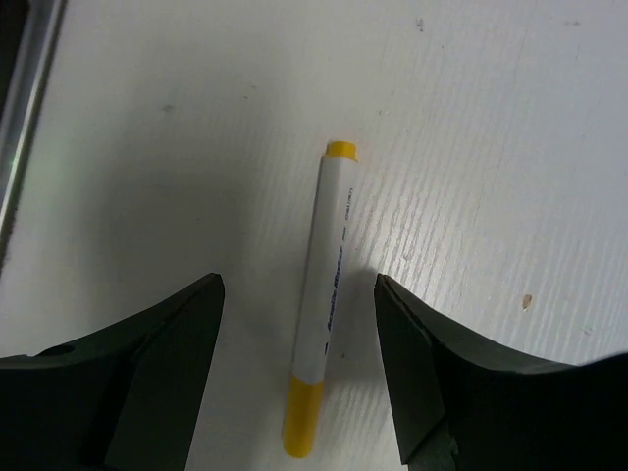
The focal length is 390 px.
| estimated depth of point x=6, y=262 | 15 cm |
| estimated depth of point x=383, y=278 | 14 cm |
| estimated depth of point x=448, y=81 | 15 cm |
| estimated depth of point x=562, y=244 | 16 cm |
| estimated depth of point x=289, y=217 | 15 cm |
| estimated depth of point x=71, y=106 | 15 cm |
